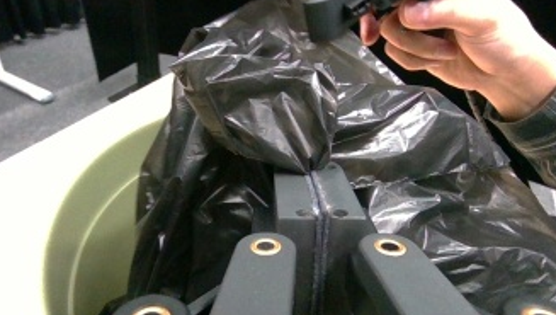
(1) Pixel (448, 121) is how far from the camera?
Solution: Maybe 16.2 centimeters.
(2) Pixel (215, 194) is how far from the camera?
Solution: Maybe 12.0 centimeters.
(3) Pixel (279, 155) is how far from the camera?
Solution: Maybe 10.3 centimeters.
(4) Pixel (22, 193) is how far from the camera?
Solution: Maybe 41.2 centimeters.
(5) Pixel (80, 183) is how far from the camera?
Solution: Maybe 17.7 centimeters.
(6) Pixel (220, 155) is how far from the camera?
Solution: Maybe 12.3 centimeters.
